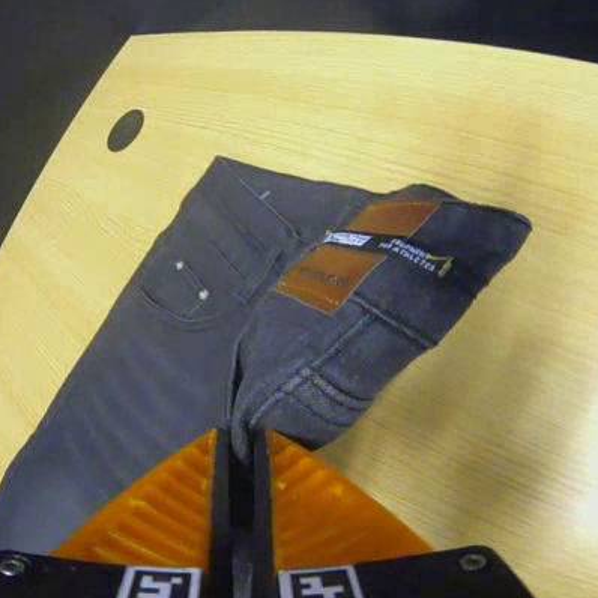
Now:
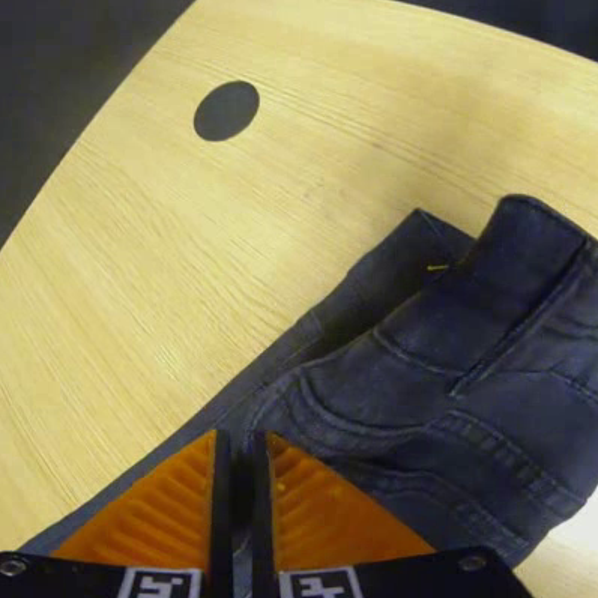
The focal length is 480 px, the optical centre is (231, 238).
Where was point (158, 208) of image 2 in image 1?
[91, 201]
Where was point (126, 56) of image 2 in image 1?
[68, 106]
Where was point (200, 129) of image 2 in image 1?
[115, 146]
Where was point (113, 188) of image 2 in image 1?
[65, 197]
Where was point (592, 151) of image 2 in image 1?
[336, 92]
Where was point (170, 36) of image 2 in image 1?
[98, 88]
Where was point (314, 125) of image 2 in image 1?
[177, 126]
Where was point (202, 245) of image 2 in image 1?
[115, 217]
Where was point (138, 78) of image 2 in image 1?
[80, 121]
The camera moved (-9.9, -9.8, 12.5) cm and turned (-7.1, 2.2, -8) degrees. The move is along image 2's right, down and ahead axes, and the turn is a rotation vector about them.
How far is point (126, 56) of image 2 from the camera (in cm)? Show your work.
Match in image 1: (68, 106)
Lens distortion: too large to triangulate
Depth ≈ 40.5 cm
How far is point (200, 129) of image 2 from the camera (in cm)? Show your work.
Match in image 1: (115, 146)
Lens distortion: too large to triangulate
Depth ≈ 35.0 cm
